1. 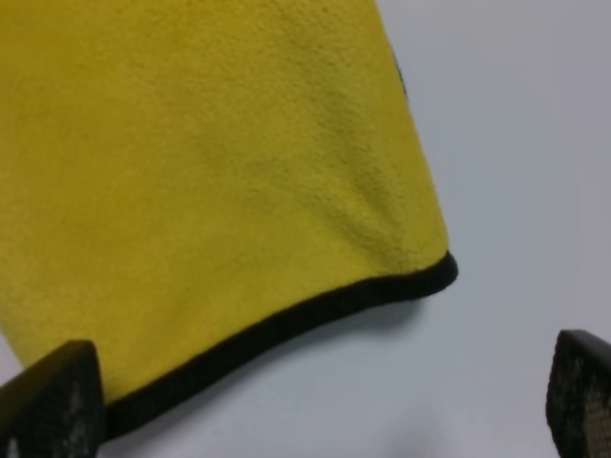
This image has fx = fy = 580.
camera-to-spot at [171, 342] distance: 0.164 m
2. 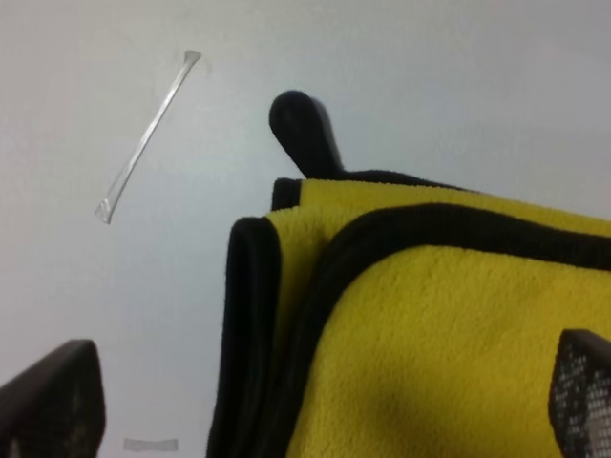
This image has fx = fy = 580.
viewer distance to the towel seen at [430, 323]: 0.175 m
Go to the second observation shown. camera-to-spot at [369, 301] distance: 0.177 m
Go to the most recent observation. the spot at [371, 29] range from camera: 0.219 m
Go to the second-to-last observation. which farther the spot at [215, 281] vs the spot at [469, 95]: the spot at [469, 95]
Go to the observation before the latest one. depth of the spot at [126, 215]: 0.165 m
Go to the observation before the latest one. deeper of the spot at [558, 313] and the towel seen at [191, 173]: the spot at [558, 313]
